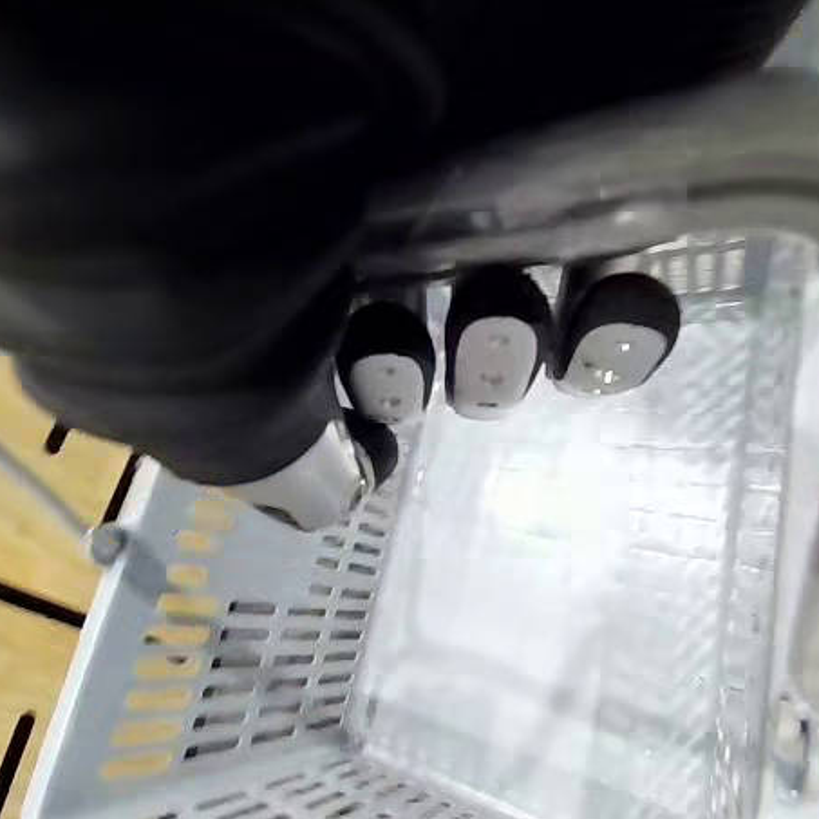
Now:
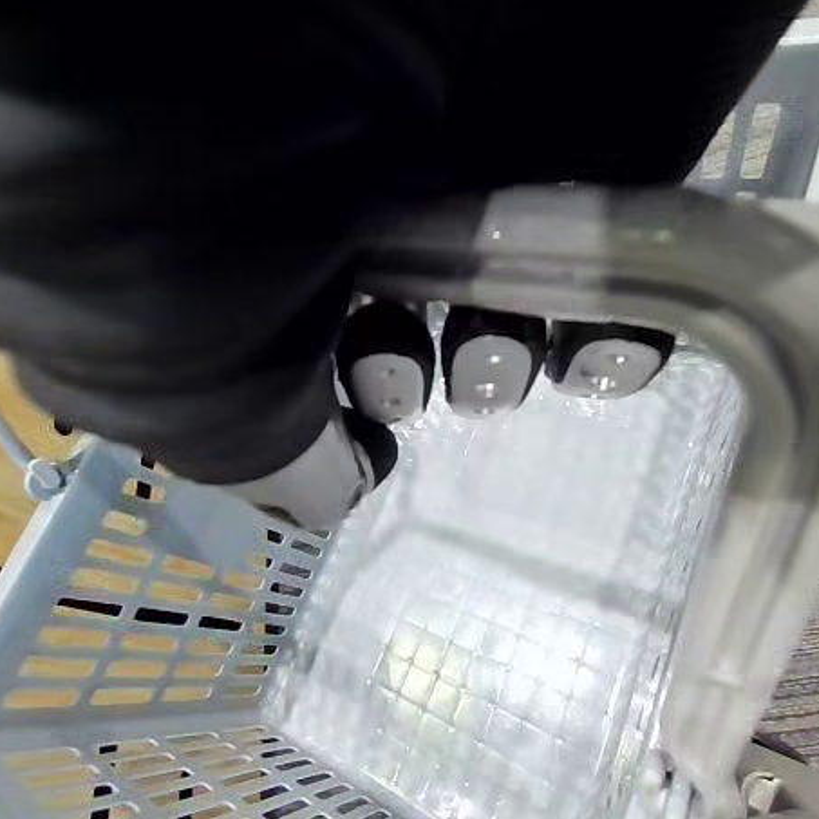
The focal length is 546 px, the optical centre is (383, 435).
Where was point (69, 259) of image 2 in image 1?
on the gripper
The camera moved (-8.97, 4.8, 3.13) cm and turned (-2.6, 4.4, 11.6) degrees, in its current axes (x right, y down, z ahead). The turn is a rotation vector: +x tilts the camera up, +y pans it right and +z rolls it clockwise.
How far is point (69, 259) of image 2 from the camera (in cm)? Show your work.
Same point in image 1: it moves with the camera, so can't triangulate
Depth by eye ~ 5.0 cm
